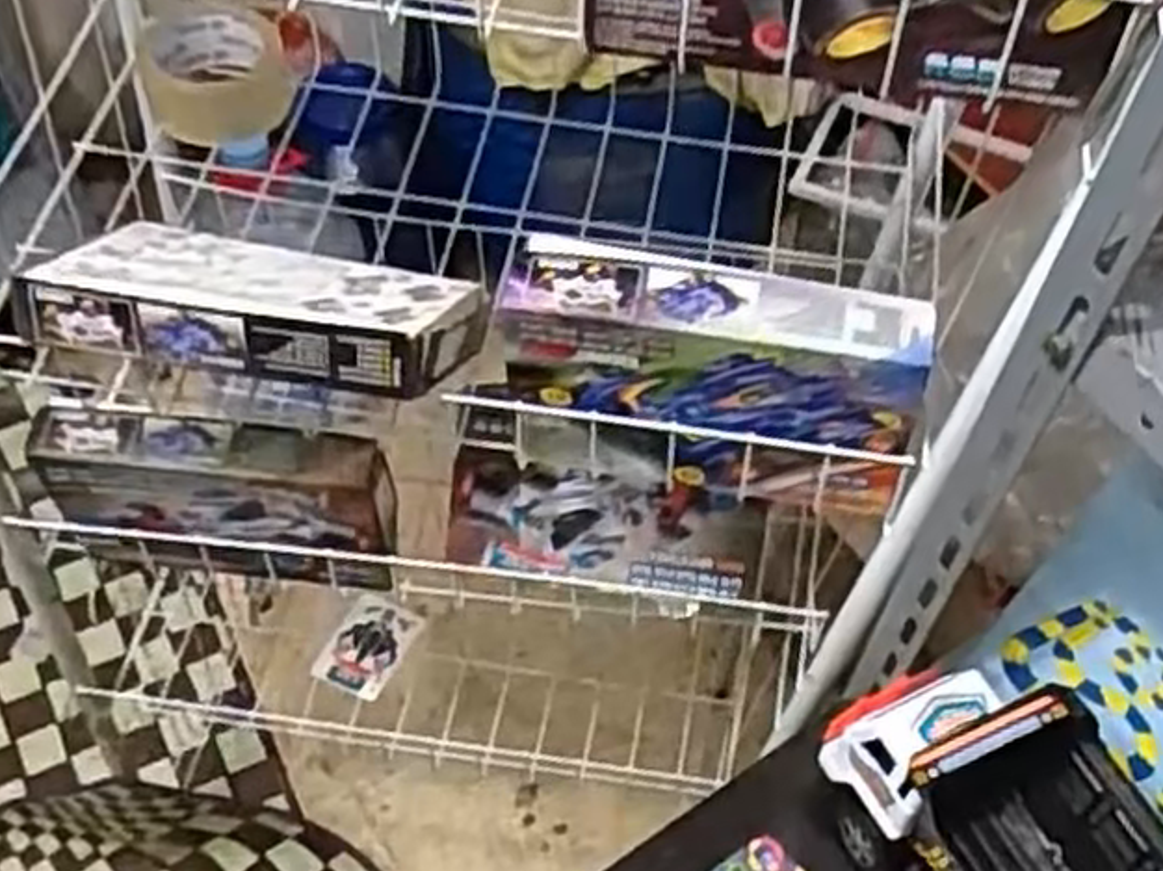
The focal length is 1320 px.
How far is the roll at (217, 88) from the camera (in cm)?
98.3
